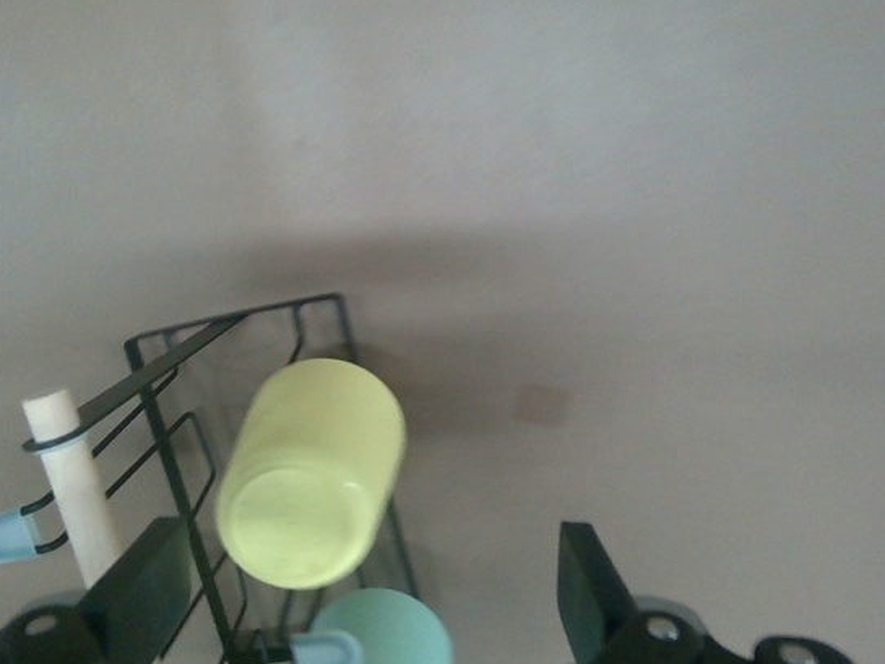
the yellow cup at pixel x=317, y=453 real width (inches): 2.5
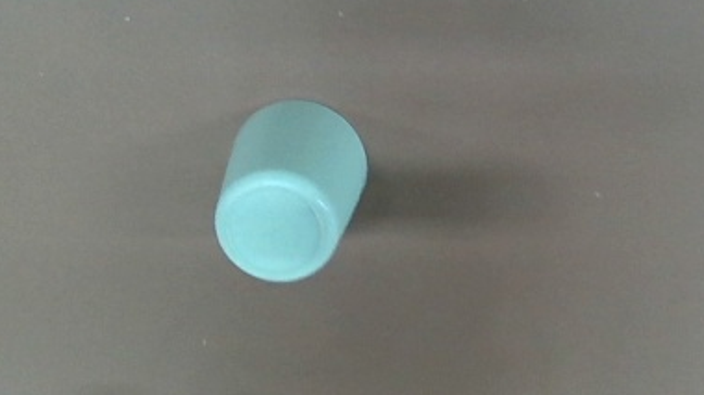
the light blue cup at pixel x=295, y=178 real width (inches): 2.5
